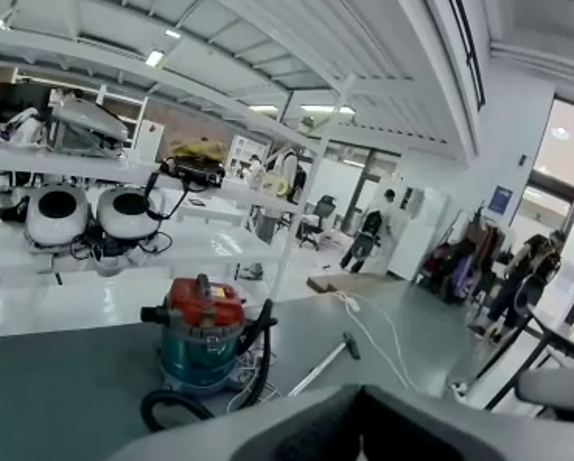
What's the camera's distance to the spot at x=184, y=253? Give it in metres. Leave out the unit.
1.31

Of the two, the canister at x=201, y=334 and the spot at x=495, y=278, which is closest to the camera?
canister at x=201, y=334

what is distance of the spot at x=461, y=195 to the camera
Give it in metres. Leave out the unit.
3.30

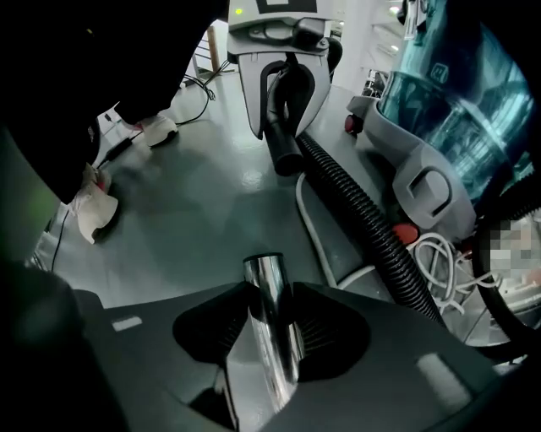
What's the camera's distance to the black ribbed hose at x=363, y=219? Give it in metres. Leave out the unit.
0.11

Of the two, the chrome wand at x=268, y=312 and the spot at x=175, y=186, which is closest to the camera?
chrome wand at x=268, y=312

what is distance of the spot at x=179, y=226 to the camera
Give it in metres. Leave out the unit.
0.14

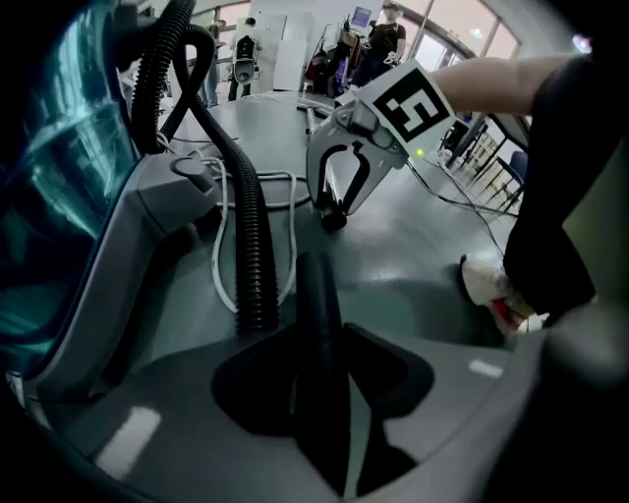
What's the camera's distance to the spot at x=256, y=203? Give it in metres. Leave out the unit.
0.17

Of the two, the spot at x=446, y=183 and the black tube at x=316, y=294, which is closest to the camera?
black tube at x=316, y=294

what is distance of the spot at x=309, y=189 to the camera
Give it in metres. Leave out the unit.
0.19

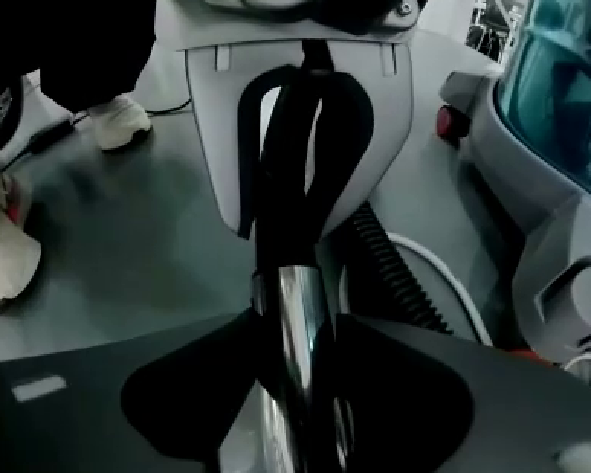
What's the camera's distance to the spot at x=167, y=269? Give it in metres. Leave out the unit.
0.19

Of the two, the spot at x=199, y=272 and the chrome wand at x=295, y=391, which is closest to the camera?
chrome wand at x=295, y=391

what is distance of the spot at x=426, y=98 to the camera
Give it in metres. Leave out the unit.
0.34

